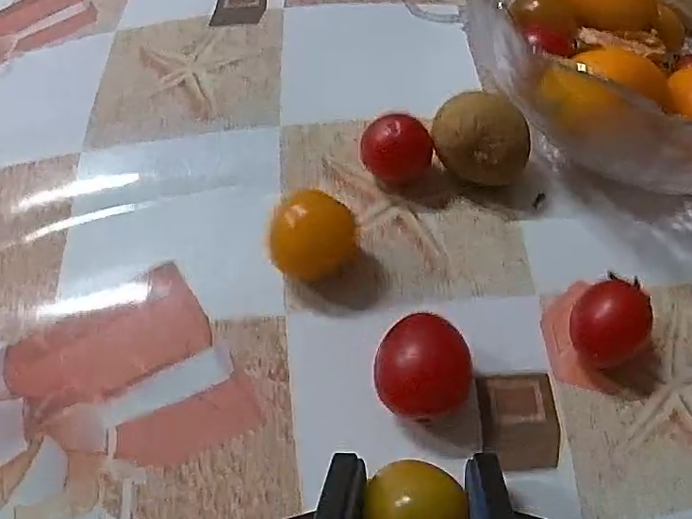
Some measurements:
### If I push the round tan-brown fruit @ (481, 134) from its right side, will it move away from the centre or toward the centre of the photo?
toward the centre

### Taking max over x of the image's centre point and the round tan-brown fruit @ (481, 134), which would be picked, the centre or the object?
the object

